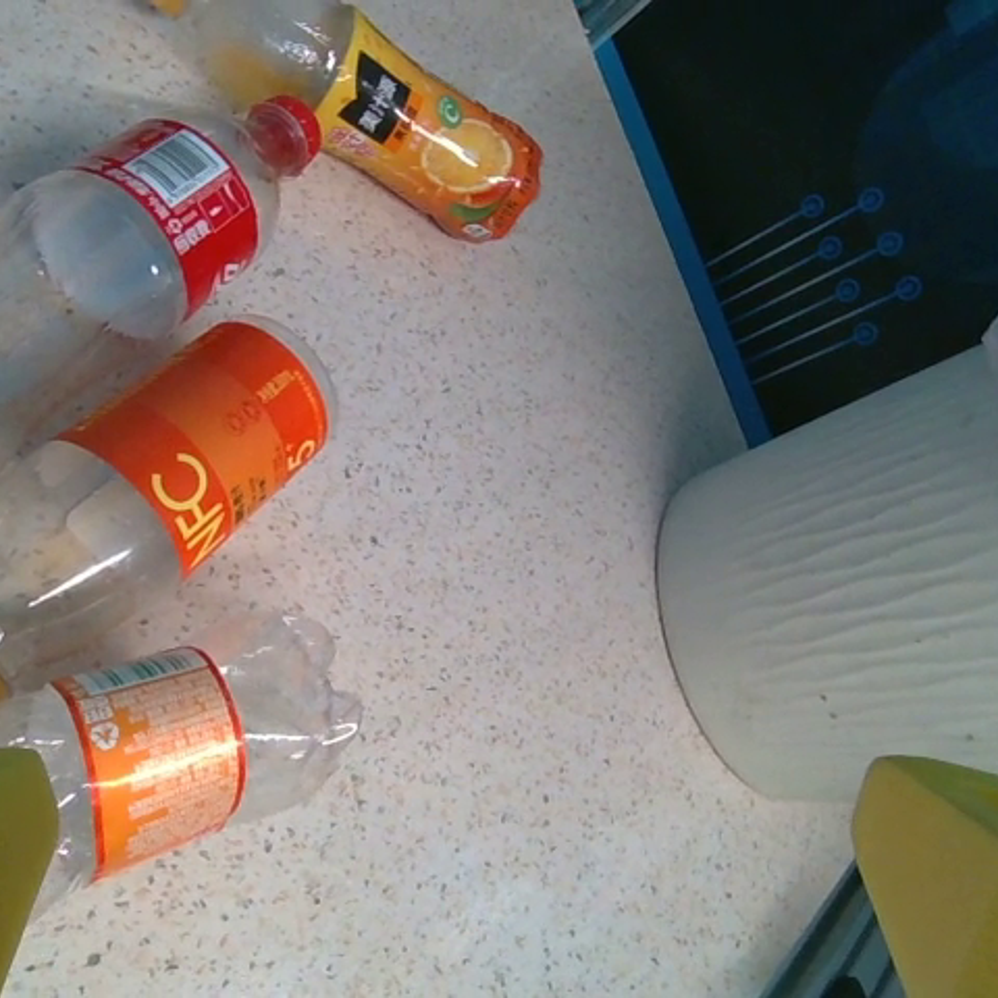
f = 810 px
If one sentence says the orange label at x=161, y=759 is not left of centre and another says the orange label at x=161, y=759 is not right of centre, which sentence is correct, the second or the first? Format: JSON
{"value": "the second"}

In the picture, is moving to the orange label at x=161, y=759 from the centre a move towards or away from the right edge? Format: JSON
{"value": "away from"}

